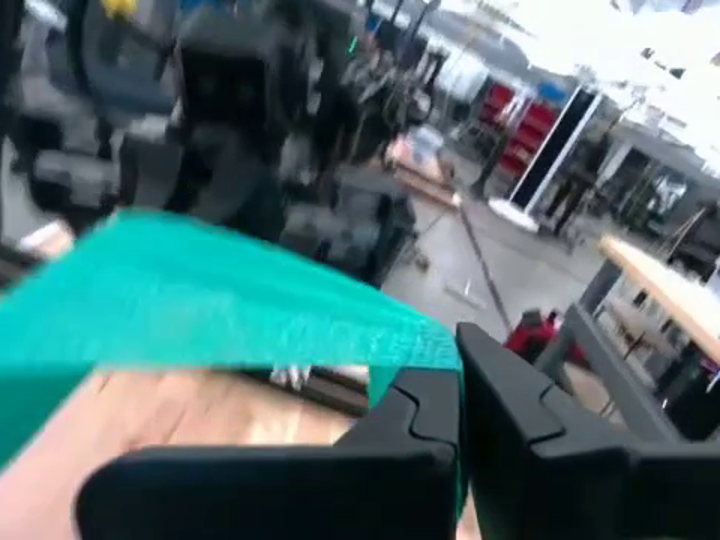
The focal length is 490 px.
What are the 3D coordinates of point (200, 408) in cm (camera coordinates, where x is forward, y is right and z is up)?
(60.9, -19.4, -17.0)

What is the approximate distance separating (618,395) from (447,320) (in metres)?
1.534

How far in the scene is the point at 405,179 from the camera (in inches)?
87.93

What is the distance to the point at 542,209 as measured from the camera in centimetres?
514.1

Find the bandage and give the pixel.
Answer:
(182, 306)

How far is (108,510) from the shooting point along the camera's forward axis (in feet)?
0.116

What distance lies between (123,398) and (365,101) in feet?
1.524

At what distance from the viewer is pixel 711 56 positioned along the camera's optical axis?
405.4 cm

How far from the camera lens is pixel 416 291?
3176 mm

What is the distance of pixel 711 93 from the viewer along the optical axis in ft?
13.423

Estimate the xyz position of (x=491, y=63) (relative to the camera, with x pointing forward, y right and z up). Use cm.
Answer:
(488.3, 136.7, 214.4)

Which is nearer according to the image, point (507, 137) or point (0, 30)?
point (0, 30)

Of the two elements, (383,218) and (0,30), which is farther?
(0,30)

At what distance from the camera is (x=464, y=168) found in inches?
205.46

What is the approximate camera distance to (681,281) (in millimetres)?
1658

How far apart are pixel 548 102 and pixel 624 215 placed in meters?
1.411

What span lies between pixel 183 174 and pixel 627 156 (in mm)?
5326

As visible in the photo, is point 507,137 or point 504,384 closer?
point 504,384
